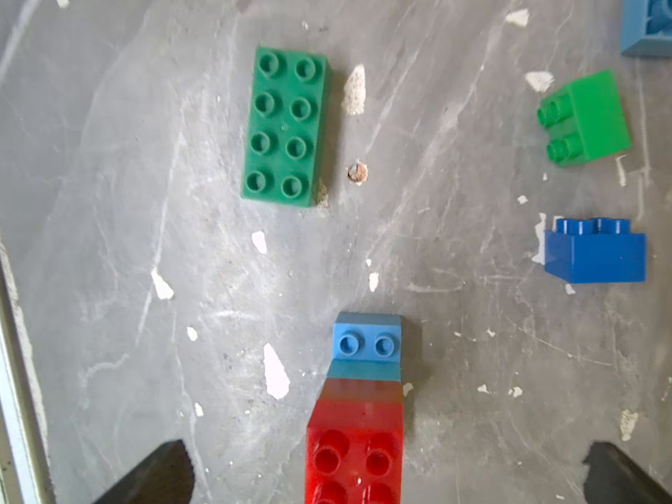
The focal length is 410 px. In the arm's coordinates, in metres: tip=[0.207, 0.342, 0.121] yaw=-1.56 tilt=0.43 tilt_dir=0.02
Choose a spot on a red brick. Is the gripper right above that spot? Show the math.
Red brick: pixel (353, 477)
Spot straight below the gripper: (381, 346)
Error right in the picture: about -0.008 m
Error up in the picture: about -0.025 m
Picture right, in the arm's axes = (cos(yaw), sin(yaw)) = (cos(-1.56), sin(-1.56)) = (0.011, -1.000)
Picture up, in the arm's axes = (-sin(yaw), cos(yaw)) = (1.000, 0.011)
Move = error right * picture right + error up * picture up = -0.008 * (0.011, -1.000) + (-0.025) * (1.000, 0.011) = (-0.025, 0.008) m
New position = tip + move = (0.207, 0.342) + (-0.025, 0.008) = (0.182, 0.350) m
Length of the move = sqrt((-0.025)^2 + 0.008^2) = 0.026 m
Lined up (within 0.02 m)? 0.026 >= 0.02, so no
